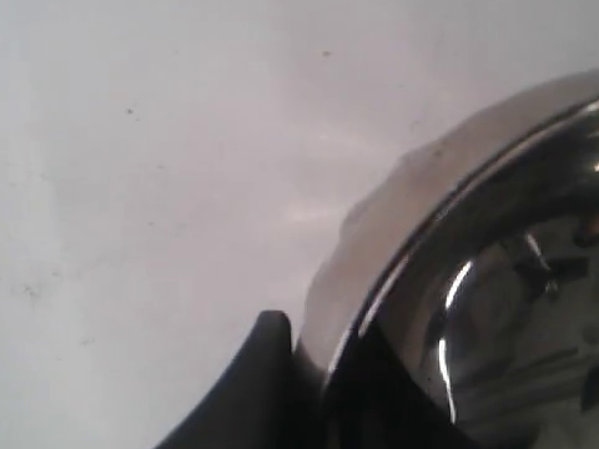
<question>which one closer to camera, the point at <54, 423> or the point at <597, 328>?
A) the point at <54, 423> B) the point at <597, 328></question>
<answer>B)</answer>
<question>Is the distance from the camera to the point at <363, 359> smaller than the distance from the camera to the point at <147, 90>?
A) No B) Yes</question>
<answer>B)</answer>
<question>What depth does the camera see the point at <106, 40> at?
A) 53.3 cm B) 13.0 cm C) 26.3 cm</question>
<answer>B)</answer>
<question>depth of the point at <34, 200>
A) 9.1 cm B) 14.0 cm</question>
<answer>B)</answer>
<question>Please report the distance between the lens and the point at <537, 276>.
A) 12.8 cm B) 7.0 cm</question>
<answer>A)</answer>
<question>Tell me how far it is between the point at <537, 276> and the point at <34, 200>.
A) 5.3 cm B) 11.1 cm C) 2.5 cm</question>
<answer>B)</answer>
